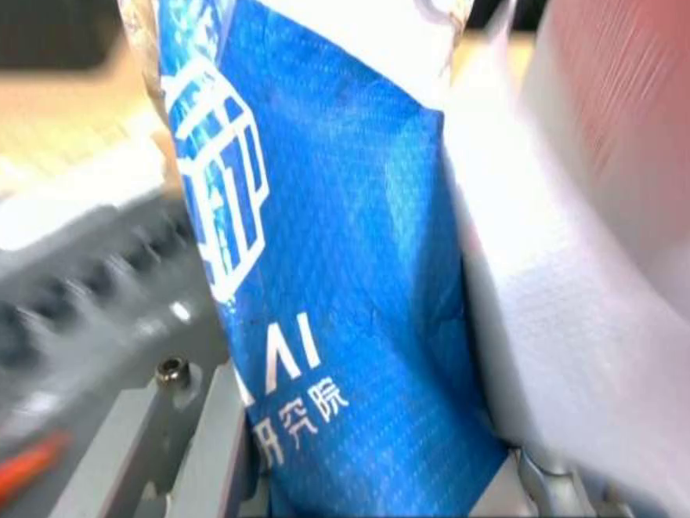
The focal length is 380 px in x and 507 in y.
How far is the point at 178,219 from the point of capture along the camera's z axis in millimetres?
309

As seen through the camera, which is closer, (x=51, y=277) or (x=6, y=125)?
(x=51, y=277)

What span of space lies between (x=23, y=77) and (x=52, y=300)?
0.837 ft

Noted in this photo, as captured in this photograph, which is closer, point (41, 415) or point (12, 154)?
point (41, 415)

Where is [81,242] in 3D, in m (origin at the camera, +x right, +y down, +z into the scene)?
(-0.199, -0.009, 0.292)

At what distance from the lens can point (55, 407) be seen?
0.218m

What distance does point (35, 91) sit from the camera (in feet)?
1.295

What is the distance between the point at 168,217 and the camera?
0.310 meters

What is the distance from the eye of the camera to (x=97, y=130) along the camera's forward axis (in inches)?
14.37

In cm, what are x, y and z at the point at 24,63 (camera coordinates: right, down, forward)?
(-32.4, -14.9, 39.4)

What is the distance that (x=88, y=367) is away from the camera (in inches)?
9.21

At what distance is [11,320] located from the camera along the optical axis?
25.3 cm

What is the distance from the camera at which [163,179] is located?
33.4 cm

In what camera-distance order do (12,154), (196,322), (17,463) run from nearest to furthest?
(17,463), (196,322), (12,154)

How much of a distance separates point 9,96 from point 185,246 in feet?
0.848

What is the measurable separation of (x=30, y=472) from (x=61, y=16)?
0.323m

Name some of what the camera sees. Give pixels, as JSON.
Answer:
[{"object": "blue-and-white can", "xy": [333, 287]}]

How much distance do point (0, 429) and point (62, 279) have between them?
0.284ft
